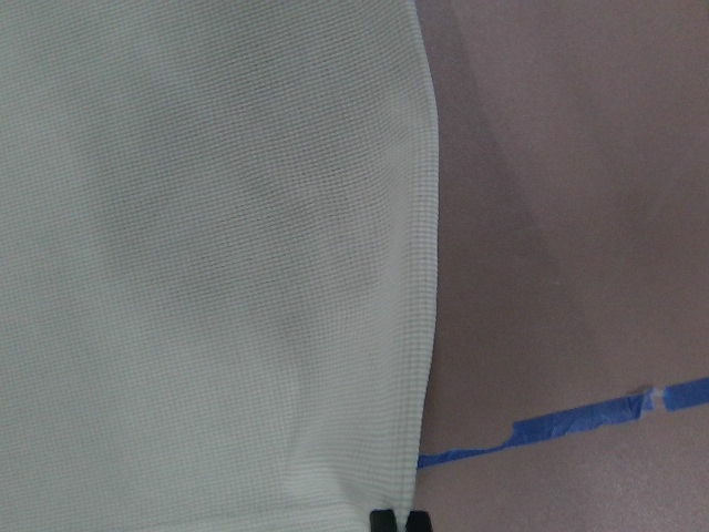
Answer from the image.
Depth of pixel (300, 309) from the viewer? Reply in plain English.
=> Close to 220 mm.
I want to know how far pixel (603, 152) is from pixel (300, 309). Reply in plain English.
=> approx 140 mm
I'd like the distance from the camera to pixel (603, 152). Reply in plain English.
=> 207 mm.
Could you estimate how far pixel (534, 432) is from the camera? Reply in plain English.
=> It's roughly 212 mm from the lens.
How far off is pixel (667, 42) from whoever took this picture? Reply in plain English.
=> 203 mm or so.
